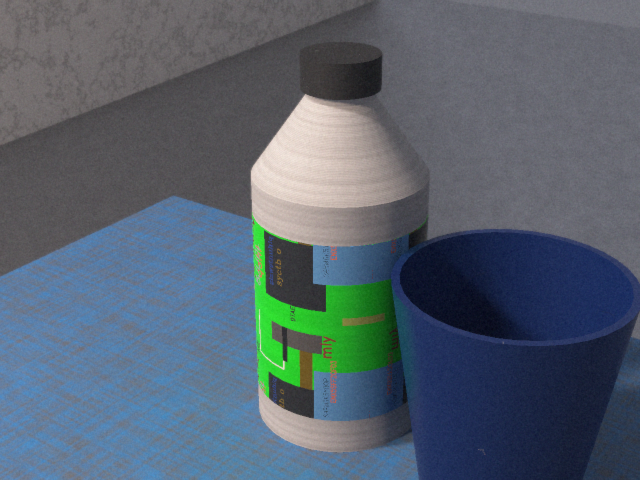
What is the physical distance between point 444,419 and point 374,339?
1.99 inches

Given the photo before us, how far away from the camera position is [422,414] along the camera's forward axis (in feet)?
1.168

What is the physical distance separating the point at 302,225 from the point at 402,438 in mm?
105

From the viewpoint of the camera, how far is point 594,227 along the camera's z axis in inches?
108.22

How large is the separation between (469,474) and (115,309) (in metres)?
0.223

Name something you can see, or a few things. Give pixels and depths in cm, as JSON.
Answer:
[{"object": "bottle", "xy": [334, 256], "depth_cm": 36.7}]

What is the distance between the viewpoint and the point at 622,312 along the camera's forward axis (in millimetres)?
355

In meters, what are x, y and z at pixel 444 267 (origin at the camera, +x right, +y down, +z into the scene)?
(0.047, 0.010, 0.386)

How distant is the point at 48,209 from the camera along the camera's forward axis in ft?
9.417

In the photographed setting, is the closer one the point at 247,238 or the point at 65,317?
the point at 65,317

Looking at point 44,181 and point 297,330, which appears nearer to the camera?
point 297,330

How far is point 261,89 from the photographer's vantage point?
12.696 feet

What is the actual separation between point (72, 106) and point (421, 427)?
337.9cm

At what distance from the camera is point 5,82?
3.295 m

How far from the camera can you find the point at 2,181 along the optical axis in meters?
3.057

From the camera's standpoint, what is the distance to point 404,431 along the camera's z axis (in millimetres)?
415

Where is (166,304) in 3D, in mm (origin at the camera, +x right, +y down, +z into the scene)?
(-77, 32, 513)

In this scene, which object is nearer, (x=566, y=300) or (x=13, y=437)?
(x=566, y=300)
